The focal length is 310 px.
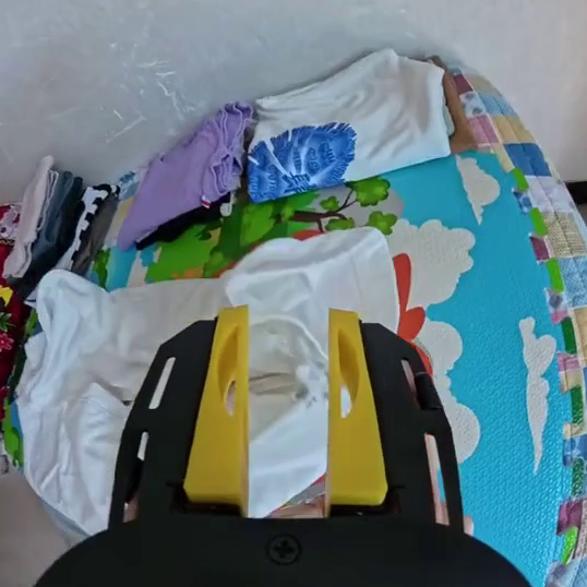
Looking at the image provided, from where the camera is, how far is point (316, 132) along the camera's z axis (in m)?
0.52

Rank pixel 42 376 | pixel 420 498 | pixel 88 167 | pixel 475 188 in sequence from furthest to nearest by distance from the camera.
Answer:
pixel 88 167, pixel 42 376, pixel 475 188, pixel 420 498

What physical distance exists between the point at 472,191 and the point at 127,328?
678mm

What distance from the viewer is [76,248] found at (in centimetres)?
74.2

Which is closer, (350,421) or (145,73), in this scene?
(350,421)

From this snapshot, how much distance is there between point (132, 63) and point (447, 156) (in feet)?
2.40

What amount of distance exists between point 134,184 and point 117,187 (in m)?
0.10

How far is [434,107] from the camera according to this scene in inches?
16.72

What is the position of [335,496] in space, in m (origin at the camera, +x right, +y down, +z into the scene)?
(0.009, 0.044, 0.057)

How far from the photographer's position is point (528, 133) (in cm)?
43.4

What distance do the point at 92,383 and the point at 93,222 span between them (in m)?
0.53

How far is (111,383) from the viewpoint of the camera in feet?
1.66

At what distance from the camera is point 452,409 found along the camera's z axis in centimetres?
31.4

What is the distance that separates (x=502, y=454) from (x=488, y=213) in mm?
323

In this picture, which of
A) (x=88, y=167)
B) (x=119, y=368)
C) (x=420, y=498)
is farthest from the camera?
(x=88, y=167)

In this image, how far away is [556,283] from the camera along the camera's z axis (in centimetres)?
31.3

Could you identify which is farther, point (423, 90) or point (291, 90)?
point (291, 90)

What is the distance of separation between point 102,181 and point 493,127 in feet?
3.72

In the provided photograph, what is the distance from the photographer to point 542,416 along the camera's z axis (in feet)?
0.87

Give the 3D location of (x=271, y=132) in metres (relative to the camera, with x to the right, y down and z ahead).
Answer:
(-0.044, -0.331, 0.586)

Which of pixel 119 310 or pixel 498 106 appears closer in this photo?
pixel 498 106

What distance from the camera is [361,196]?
50.1cm

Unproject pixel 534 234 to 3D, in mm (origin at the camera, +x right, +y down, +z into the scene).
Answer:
(334, -88, 349)
